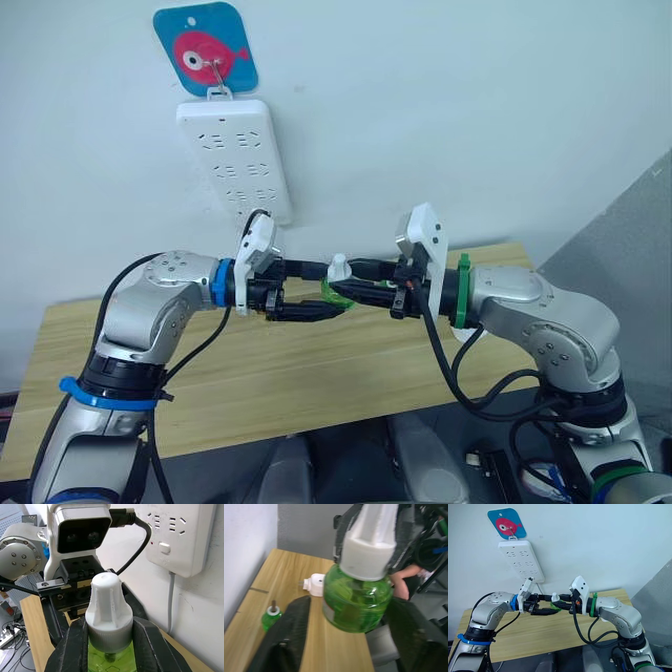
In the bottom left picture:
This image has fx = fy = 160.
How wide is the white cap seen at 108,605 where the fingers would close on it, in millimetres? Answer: 26 mm
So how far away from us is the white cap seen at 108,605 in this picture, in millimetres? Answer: 80 mm
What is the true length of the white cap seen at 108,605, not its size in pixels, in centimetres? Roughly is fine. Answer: 5 cm
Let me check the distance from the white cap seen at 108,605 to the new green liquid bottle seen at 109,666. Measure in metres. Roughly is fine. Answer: 0.04 m
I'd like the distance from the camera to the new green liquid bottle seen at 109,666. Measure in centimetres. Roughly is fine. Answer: 10 cm
